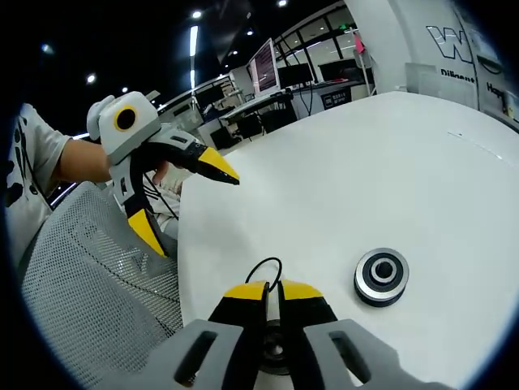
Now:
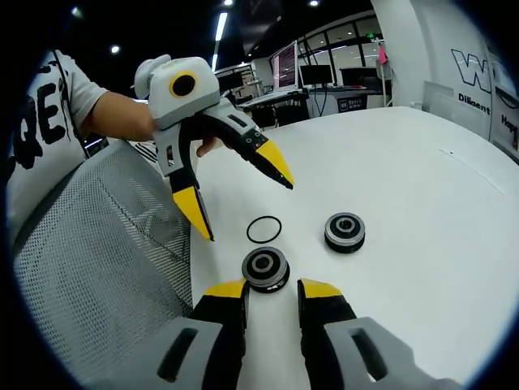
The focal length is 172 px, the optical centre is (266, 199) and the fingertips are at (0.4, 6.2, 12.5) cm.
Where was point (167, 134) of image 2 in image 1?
[120, 167]
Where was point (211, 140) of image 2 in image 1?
[162, 165]
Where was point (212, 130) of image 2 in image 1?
[160, 156]
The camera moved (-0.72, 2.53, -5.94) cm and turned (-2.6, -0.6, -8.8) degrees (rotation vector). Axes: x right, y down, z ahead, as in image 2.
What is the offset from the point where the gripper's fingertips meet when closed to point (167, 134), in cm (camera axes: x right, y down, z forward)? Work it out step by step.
Same point in image 1: (120, 167)
Lens distortion: too large to triangulate
Estimated depth: about 14.9 cm
Right of the camera: about -10.4 cm
Down from the camera: about -6.8 cm
From the fingertips = (right, down, depth) - fingertips = (-10.4, -6.8, 14.9) - (0.4, 6.2, 12.5) = (-10.8, -13.0, 2.4) cm
Between the fingers? no
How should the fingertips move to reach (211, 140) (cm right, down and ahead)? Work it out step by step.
Same point in image 1: (162, 165)
Lens distortion: too large to triangulate
Estimated depth: about 20.2 cm
Right of the camera: about -7.1 cm
Down from the camera: about -7.6 cm
From the fingertips = (right, down, depth) - fingertips = (-7.1, -7.6, 20.2) - (0.4, 6.2, 12.5) = (-7.5, -13.8, 7.7) cm
Between the fingers? no
